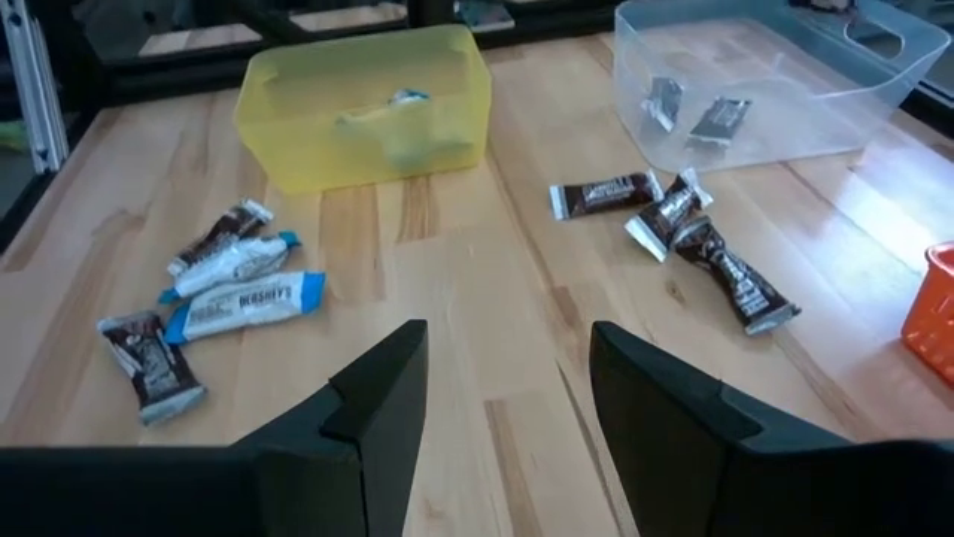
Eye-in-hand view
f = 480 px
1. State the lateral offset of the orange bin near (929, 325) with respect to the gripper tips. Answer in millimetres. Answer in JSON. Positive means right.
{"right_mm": 215}
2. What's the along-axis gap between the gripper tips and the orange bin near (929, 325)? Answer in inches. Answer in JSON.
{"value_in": 4.6}
